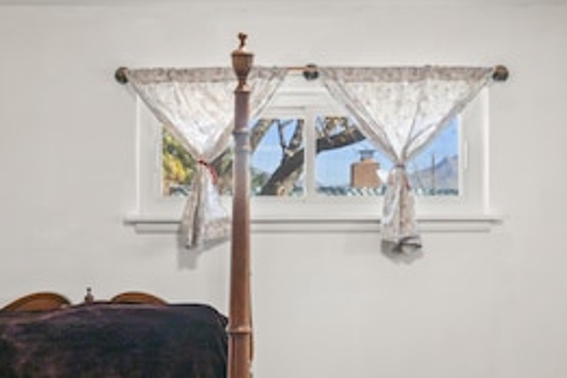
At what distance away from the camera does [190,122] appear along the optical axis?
136 inches

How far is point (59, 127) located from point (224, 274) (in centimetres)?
100

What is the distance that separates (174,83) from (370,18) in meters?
0.92

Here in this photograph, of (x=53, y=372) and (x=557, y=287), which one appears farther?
(x=557, y=287)

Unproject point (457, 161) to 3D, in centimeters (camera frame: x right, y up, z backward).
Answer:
(79, 12, -359)

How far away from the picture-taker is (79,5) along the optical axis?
11.5ft

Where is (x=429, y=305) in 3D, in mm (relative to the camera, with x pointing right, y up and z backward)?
(649, -523, -3466)

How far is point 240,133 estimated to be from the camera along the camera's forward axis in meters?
1.76

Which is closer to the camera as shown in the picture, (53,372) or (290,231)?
(53,372)

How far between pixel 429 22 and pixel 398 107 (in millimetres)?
418

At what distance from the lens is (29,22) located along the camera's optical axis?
3.51 meters

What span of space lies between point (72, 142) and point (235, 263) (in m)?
2.09

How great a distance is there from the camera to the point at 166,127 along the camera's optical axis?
3475mm

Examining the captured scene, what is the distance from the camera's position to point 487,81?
3.48 metres

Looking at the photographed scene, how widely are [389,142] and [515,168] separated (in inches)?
23.4

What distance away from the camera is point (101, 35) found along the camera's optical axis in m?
3.51

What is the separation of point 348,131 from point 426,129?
0.37m

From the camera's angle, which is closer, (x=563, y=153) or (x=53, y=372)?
(x=53, y=372)

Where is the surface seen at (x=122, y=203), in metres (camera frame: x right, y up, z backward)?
(-0.73, -0.07, -3.48)

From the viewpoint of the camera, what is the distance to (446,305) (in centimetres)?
347

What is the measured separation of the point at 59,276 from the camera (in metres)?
3.44
